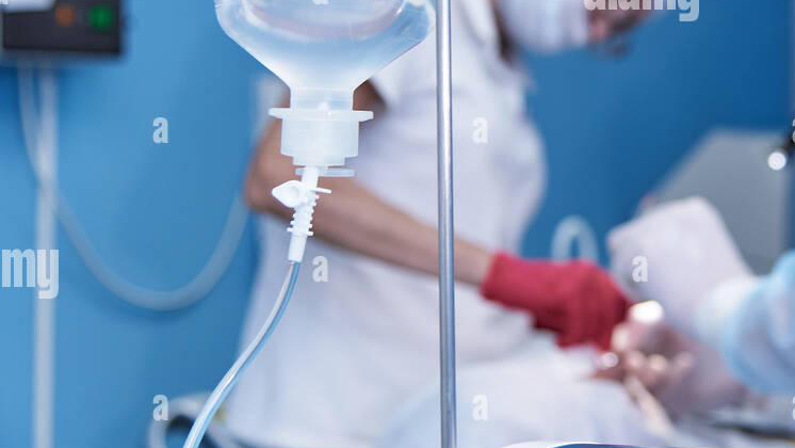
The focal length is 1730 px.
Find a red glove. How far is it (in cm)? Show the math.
Position in the image: (558, 297)
Endpoints: (488, 271), (622, 318)
Size in pixels = √((622 - 488)² + (318 - 271)²) = 142 px
Physical size ≈ 15.1 cm
Distance from the camera = focal length · physical size / size in pixels = 1730 · 15.1 / 142 = 184.0 cm
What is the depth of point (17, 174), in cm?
205.2
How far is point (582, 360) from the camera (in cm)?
191.6
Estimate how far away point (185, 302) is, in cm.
219.1
